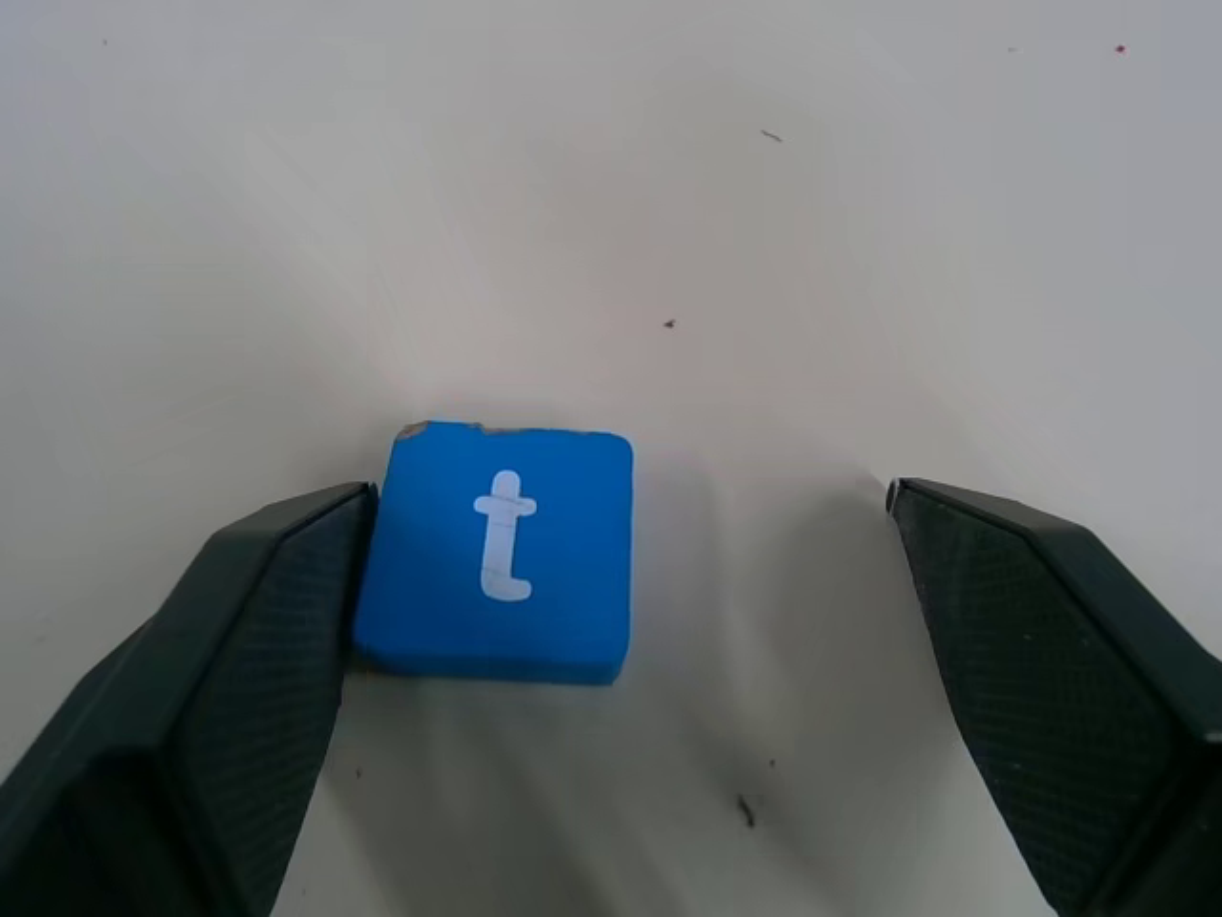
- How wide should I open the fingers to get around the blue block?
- 3.0 cm
